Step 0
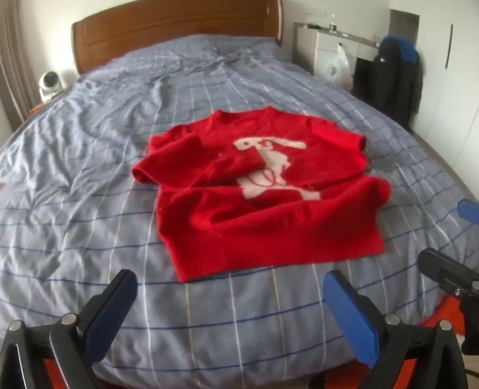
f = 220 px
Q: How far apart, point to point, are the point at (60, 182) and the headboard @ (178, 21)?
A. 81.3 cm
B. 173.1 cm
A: B
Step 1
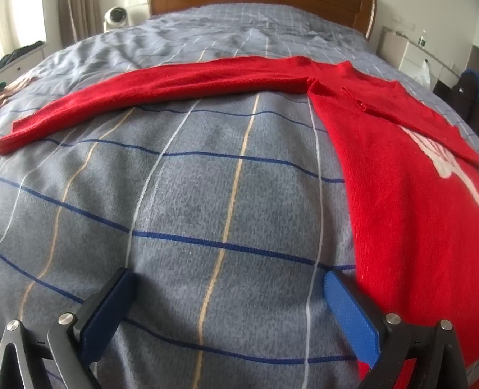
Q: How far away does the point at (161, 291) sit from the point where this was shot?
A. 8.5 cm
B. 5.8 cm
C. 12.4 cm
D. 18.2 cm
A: A
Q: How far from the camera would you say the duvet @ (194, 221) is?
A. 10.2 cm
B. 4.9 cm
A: A
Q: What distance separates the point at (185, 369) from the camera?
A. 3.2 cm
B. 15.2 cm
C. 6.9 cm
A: C
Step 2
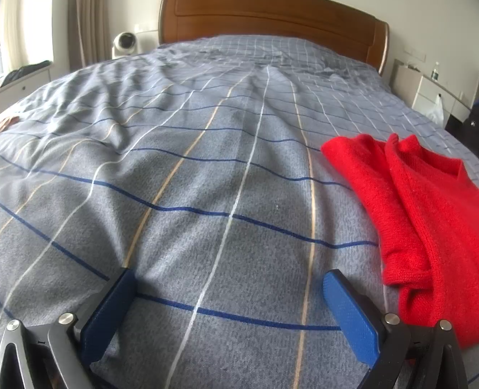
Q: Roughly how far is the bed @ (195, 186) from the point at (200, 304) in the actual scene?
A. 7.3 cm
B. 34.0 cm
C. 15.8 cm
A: A
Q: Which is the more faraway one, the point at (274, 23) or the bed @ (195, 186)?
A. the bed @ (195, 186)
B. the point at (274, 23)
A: B
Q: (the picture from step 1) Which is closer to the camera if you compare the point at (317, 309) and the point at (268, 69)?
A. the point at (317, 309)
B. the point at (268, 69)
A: A
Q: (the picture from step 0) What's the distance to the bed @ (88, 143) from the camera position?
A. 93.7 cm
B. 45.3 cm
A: B
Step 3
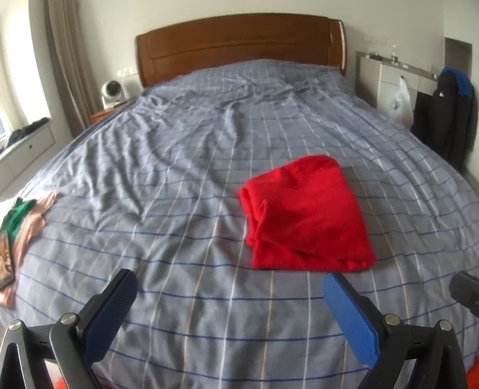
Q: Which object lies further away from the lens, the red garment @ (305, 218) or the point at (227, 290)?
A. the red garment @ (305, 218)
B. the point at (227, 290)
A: A
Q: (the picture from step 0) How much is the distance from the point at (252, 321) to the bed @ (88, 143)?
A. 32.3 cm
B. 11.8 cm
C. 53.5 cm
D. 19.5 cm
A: C
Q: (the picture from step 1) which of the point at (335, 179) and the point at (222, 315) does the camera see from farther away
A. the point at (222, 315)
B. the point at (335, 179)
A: B
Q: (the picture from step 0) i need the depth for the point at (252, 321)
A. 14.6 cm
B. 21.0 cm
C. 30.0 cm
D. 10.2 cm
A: B
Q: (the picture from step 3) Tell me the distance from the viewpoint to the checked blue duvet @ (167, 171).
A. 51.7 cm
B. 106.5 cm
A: A
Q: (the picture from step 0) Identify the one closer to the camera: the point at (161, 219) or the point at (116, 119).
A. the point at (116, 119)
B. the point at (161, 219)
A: B
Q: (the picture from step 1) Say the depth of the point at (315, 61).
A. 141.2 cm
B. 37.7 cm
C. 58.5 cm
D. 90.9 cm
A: B
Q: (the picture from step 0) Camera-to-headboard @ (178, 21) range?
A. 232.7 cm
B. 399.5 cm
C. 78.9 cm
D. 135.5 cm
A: D
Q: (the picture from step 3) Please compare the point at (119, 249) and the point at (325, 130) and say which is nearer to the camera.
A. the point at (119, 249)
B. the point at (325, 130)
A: A
